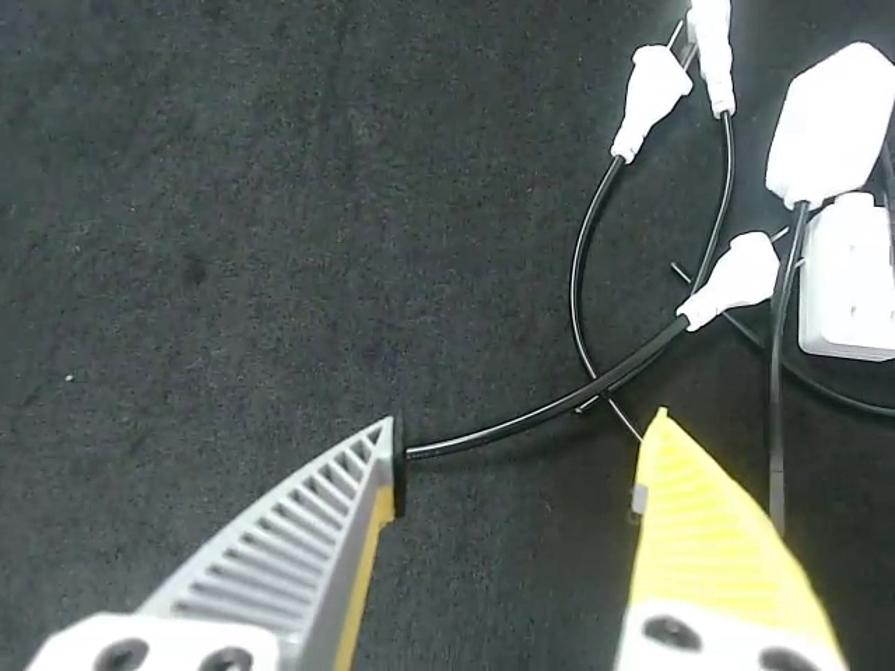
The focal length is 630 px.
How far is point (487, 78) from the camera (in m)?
0.237
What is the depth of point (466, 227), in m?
0.225
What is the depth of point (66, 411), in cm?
21.5
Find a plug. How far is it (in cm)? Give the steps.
Location: (741, 280)
Edges: (707, 324), (771, 242)
Span in the image = sqrt((771 - 707)^2 + (324 - 242)^2) = 104 px
Actual span: about 3.3 cm
Depth = focal length * actual span / span in the image = 630 * 3.3 / 104 = 20.0 cm
